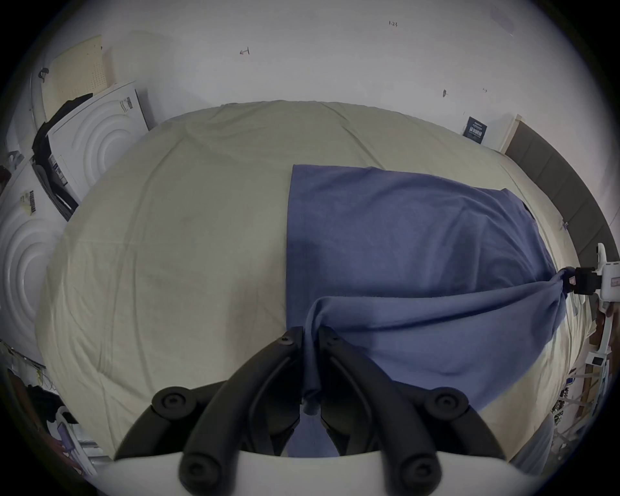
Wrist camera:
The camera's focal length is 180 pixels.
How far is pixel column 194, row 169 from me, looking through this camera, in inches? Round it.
10
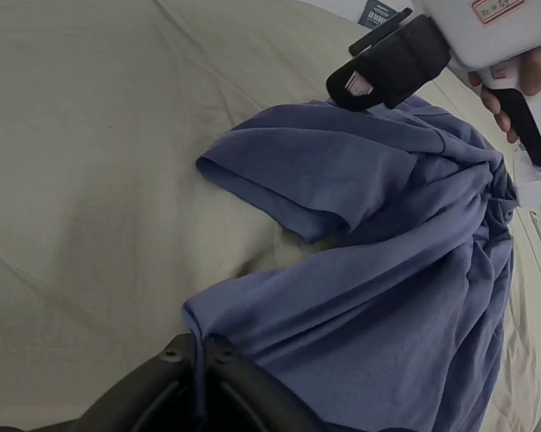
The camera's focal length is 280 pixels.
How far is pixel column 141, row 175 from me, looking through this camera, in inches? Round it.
5
